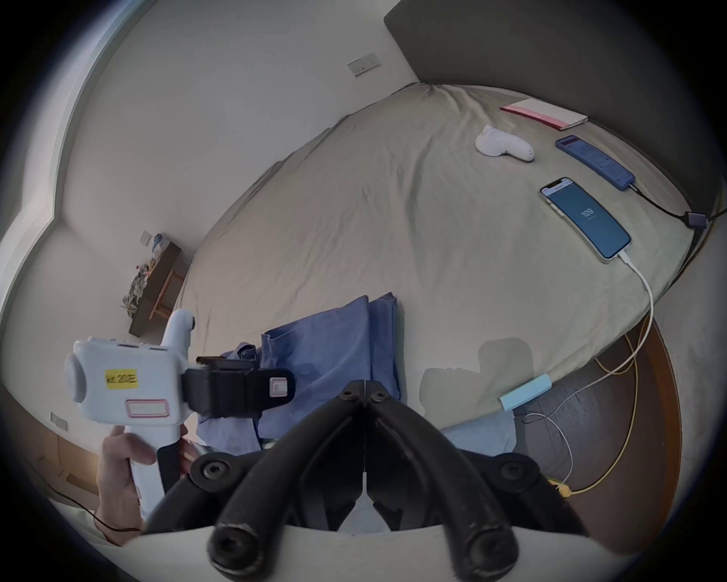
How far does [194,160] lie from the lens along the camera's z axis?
3.288ft

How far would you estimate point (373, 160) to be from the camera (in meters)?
0.513

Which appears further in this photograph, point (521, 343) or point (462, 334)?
point (462, 334)

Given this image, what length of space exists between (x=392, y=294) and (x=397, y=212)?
166 millimetres

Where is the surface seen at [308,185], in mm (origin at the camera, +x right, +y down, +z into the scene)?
(-184, -356, 652)

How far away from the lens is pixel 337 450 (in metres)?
0.065

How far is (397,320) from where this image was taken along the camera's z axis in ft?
0.844

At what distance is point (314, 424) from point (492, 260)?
252mm

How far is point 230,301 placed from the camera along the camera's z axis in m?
0.534

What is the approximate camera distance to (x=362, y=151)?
0.588 meters

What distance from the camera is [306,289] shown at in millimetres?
376

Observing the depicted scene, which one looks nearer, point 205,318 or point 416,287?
point 416,287

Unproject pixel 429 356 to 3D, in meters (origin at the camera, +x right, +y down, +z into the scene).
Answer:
(0.071, 0.069, 0.216)

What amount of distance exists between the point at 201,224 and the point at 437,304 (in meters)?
1.932

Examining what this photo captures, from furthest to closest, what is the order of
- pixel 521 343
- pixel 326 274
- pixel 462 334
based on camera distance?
pixel 326 274
pixel 462 334
pixel 521 343

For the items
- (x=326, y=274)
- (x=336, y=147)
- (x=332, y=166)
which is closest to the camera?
(x=326, y=274)

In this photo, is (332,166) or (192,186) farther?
(192,186)

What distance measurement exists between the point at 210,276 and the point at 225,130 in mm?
1008

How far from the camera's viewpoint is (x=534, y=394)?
13.9cm

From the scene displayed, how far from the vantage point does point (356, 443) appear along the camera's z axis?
7.9 centimetres

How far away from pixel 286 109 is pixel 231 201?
0.788 meters

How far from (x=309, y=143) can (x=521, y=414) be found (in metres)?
1.498

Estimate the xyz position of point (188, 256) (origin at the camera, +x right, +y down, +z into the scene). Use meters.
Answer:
(-1.666, -0.333, 1.590)
